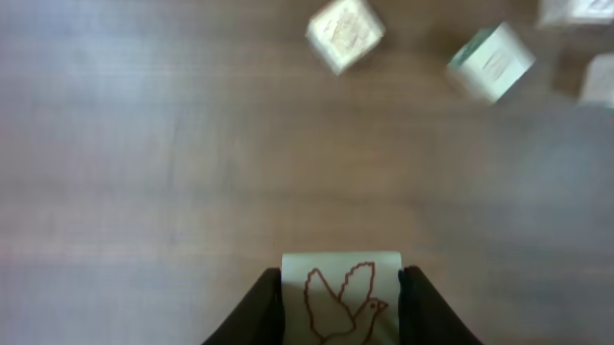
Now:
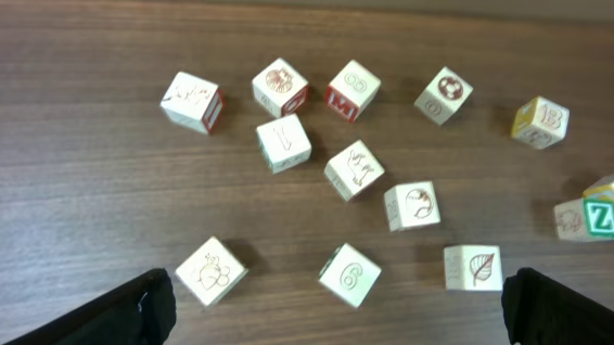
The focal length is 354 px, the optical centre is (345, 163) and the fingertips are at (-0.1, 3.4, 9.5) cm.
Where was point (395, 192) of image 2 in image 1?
out of view
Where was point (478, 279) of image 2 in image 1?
out of view
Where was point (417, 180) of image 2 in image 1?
out of view
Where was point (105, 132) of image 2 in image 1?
out of view
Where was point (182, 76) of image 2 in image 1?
out of view
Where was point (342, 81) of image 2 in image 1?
out of view
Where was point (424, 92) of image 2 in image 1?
out of view
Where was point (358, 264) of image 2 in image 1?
[509, 52]
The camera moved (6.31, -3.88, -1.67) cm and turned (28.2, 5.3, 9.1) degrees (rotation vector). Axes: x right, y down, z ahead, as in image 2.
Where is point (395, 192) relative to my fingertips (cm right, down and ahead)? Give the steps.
Same point in image 1: out of view, so can't triangulate
Estimated depth ≈ 25.6 cm
Right of the camera = (x - centre x) × depth / focal length = (395 - 345) × 25.6 / 354 = 3.6 cm
Down from the camera = (y - centre y) × depth / focal length = (192 - 163) × 25.6 / 354 = 2.1 cm
Offset = (right, down, depth) - fingertips = (3.6, 2.1, 25.6) - (-0.1, 3.4, 9.5) = (3.7, -1.3, 16.1) cm
Would the fingertips close on that exact spot? no
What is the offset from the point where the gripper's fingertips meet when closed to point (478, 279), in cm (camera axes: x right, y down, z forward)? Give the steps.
Same point in image 1: out of view, so can't triangulate
Estimated depth ≈ 24.5 cm
Right of the camera = (x - centre x) × depth / focal length = (478 - 345) × 24.5 / 354 = 9.2 cm
Down from the camera = (y - centre y) × depth / focal length = (279 - 163) × 24.5 / 354 = 8.0 cm
Offset = (right, down, depth) - fingertips = (9.2, 8.0, 24.5) - (-0.1, 3.4, 9.5) = (9.3, 4.6, 15.0) cm
Would the fingertips close on that exact spot? no
